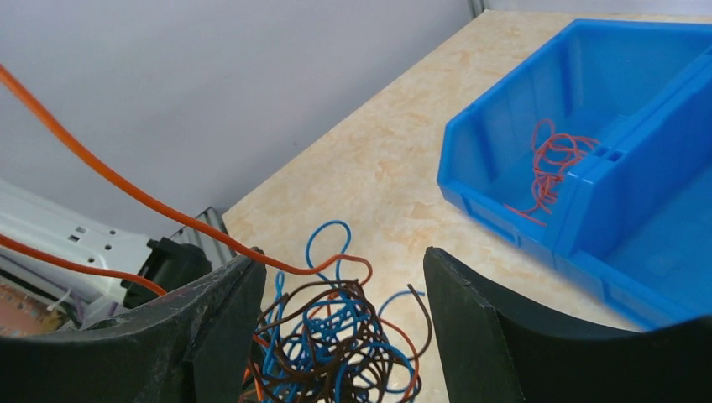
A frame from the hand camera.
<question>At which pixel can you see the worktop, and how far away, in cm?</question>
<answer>(378, 176), 56 cm</answer>
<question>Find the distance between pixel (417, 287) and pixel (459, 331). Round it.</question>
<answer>roughly 30 cm</answer>
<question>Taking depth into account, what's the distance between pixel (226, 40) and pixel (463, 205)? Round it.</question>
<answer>roughly 49 cm</answer>
